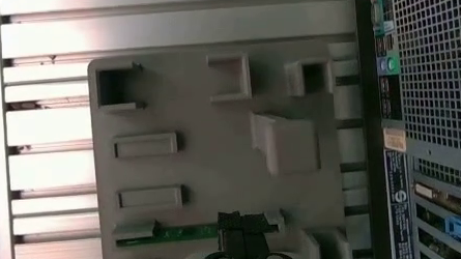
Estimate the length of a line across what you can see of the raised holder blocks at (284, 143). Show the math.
True span ~ 3.1 cm
Opposite edges: (282, 118), (287, 173)
Apparent span = sqrt((287 - 282)**2 + (173 - 118)**2) = 55 px
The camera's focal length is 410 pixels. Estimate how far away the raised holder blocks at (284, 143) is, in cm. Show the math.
Depth = focal length * true span / apparent span = 410 * 3.1 / 55 = 23.1 cm
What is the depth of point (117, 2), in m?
0.375
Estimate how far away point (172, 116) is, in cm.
36.5
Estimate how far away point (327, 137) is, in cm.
37.0
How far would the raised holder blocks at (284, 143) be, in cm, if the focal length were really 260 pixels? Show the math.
Depth = focal length * true span / apparent span = 260 * 3.1 / 55 = 14.7 cm
